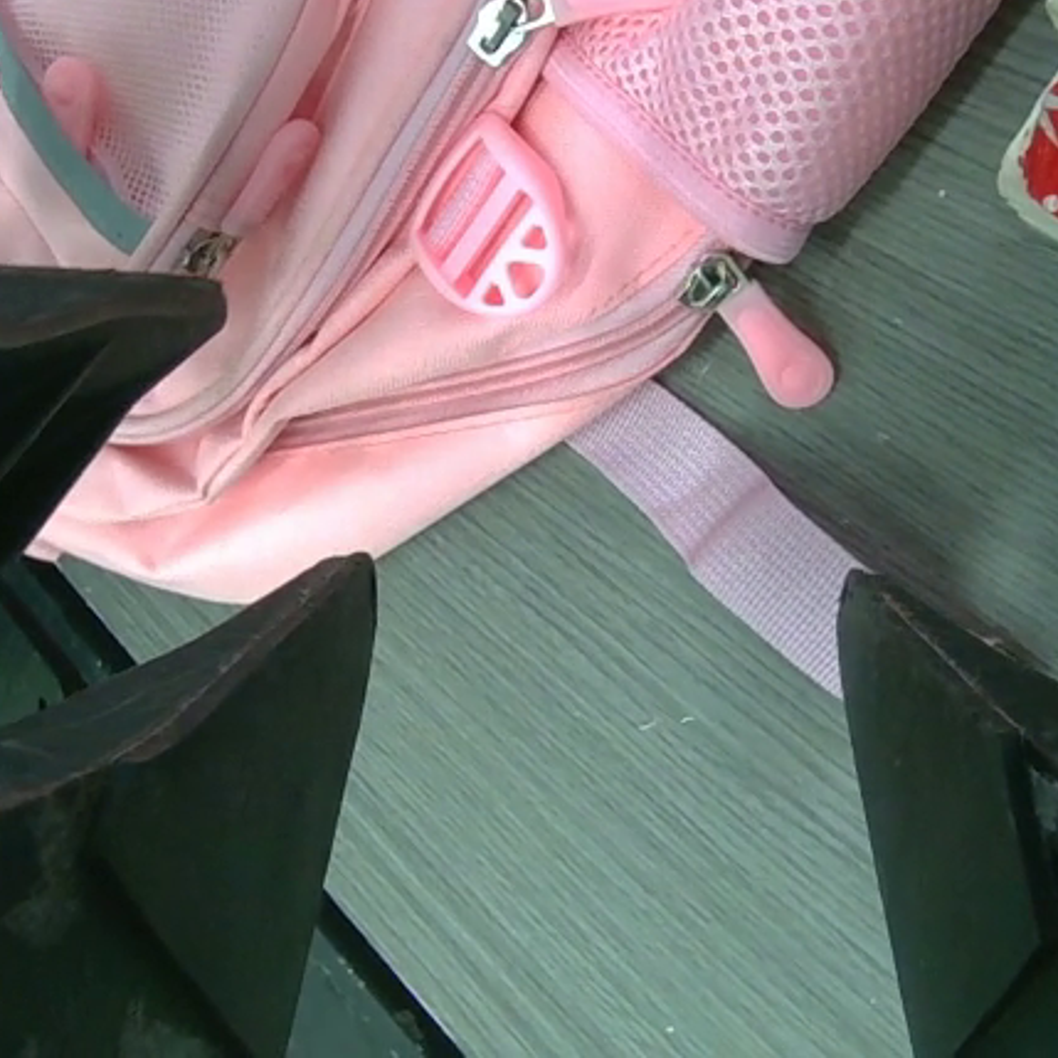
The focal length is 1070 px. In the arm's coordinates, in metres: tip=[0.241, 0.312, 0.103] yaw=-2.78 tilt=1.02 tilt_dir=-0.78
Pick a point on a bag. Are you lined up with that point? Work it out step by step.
Bag: pixel (457, 107)
Going straight down, the gripper lands at: (838, 552)
Error right in the picture: about -0.061 m
Error up in the picture: about 0.090 m
Picture right, in the arm's axes = (cos(yaw), sin(yaw)) = (cos(-2.78), sin(-2.78)) = (-0.935, -0.354)
Picture up, in the arm's axes = (-sin(yaw), cos(yaw)) = (0.354, -0.935)
Move = error right * picture right + error up * picture up = -0.061 * (-0.935, -0.354) + 0.090 * (0.354, -0.935) = (0.089, -0.063) m
Goal = tip + move = (0.241, 0.312) + (0.089, -0.063) = (0.330, 0.249) m
Distance to move = sqrt(0.089^2 + (-0.063)^2) = 0.109 m
Lined up (within 0.02 m)? 0.109 >= 0.02, so no
